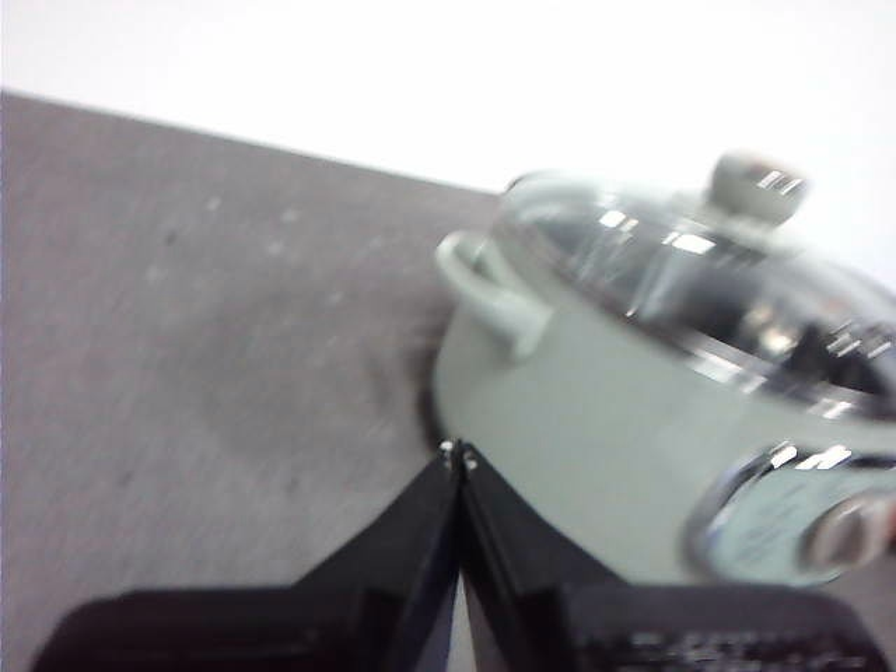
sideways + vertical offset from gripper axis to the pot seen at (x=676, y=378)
right by 8.4 cm, then down by 2.9 cm

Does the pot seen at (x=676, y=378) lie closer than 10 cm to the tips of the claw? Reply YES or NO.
NO

